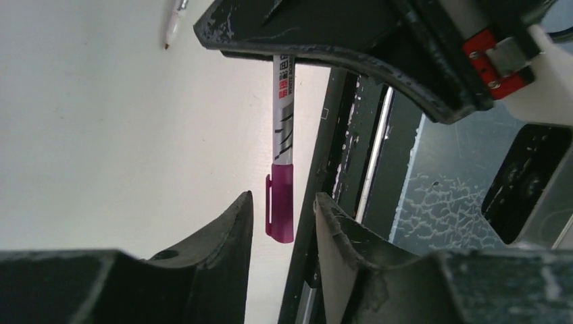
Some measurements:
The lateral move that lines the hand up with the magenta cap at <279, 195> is 3 mm to the left.
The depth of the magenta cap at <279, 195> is 145 mm.
